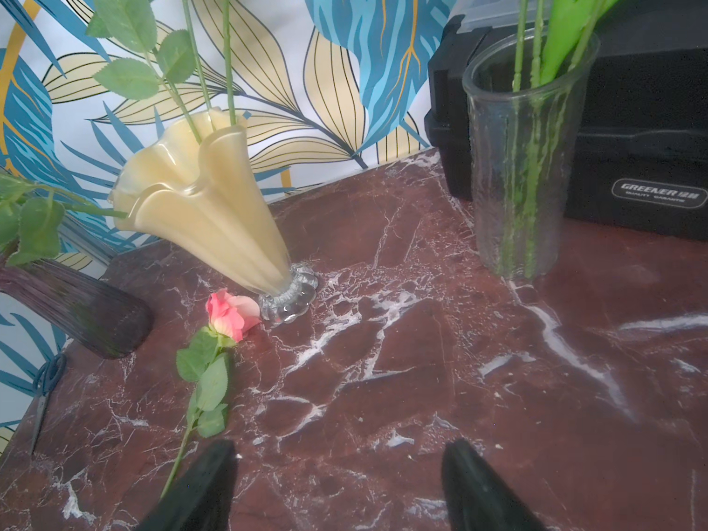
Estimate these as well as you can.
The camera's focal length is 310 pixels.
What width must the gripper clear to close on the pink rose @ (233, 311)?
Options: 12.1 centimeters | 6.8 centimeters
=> 6.8 centimeters
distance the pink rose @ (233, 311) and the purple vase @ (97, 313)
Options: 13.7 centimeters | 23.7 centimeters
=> 23.7 centimeters
